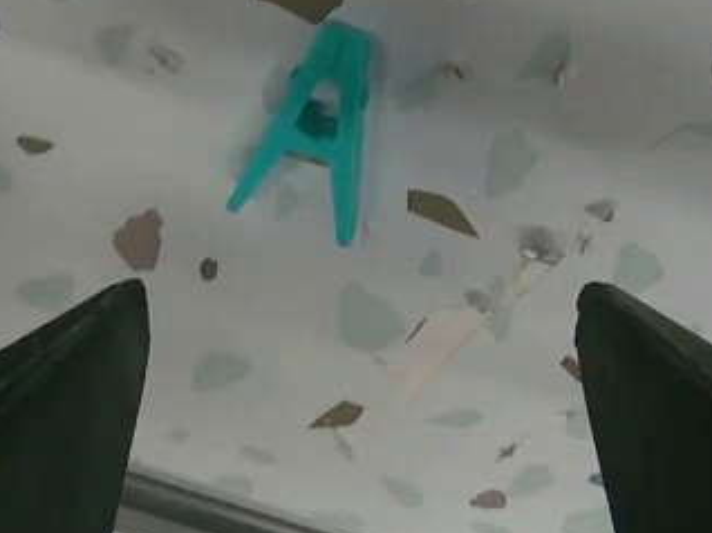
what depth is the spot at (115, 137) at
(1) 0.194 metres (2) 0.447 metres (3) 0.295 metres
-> (1)
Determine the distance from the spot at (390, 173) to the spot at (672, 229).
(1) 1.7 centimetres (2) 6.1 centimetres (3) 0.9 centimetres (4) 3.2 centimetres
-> (2)
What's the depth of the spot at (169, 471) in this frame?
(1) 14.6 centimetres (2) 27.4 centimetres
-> (2)
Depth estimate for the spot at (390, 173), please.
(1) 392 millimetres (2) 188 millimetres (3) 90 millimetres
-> (2)
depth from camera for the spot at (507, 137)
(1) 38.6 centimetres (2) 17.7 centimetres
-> (2)
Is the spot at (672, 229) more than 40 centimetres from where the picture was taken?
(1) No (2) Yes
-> (1)
